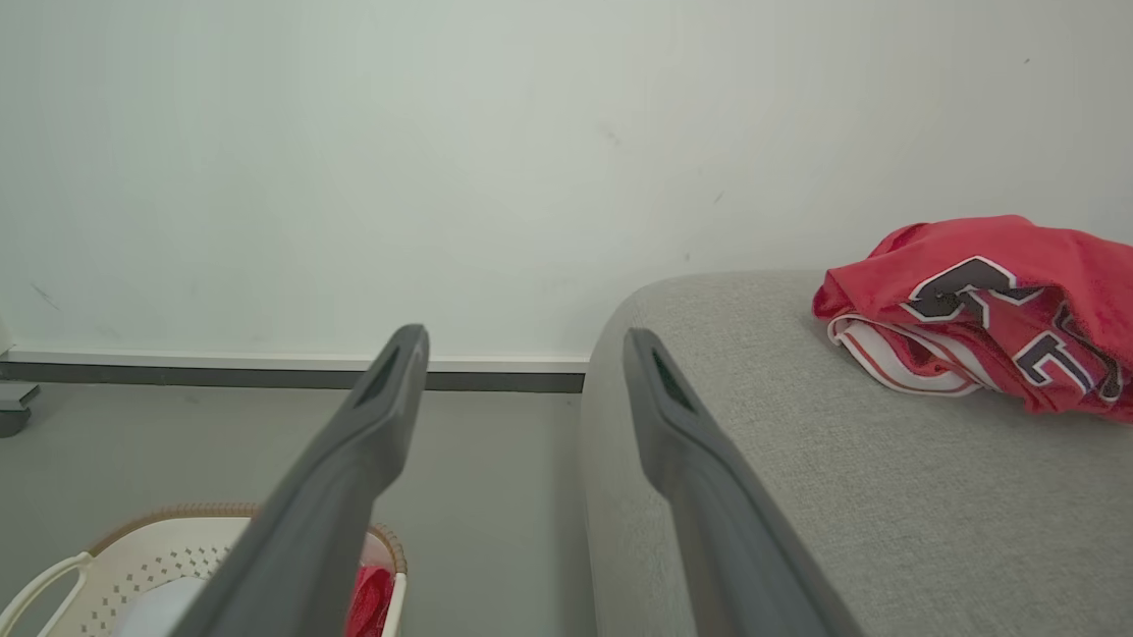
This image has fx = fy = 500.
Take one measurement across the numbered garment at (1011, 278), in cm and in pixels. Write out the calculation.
Actual size ~ 9.8 cm
Opposite edges: (995, 388), (1021, 217)
Apparent size = sqrt((1021 - 995)**2 + (388 - 217)**2) = 173 px
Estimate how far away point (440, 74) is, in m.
0.623
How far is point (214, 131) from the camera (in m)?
0.660
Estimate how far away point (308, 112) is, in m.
0.646
